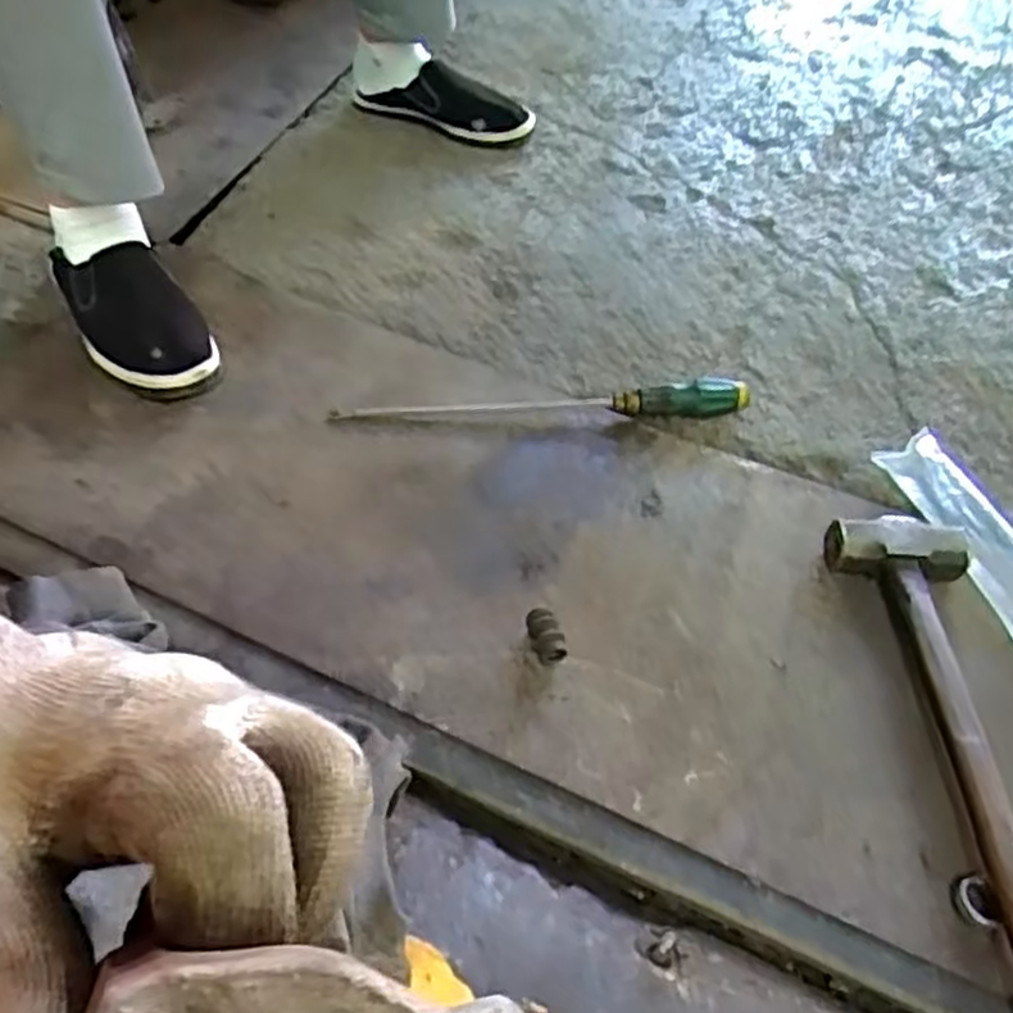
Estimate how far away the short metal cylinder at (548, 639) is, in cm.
62.8
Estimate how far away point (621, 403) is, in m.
0.775
